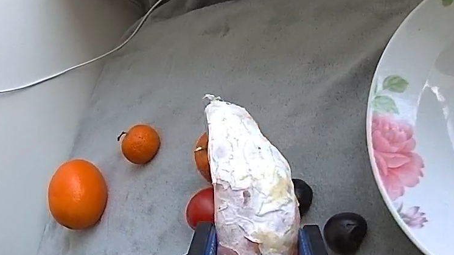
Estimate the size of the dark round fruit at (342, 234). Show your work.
True span ≈ 2.3 cm
Endpoints: (334, 250), (355, 213)
Apparent span = sqrt((355 - 334)^2 + (250 - 213)^2) = 43 px
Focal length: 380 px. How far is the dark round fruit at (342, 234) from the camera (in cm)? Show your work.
Distance = focal length * true span / apparent span = 380 * 2.3 / 43 = 20.3 cm
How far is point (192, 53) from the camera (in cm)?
36.7
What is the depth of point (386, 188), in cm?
16.7
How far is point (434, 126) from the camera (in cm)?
18.2
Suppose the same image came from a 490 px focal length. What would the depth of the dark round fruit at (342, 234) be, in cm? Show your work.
Distance = focal length * true span / apparent span = 490 * 2.3 / 43 = 26.2 cm
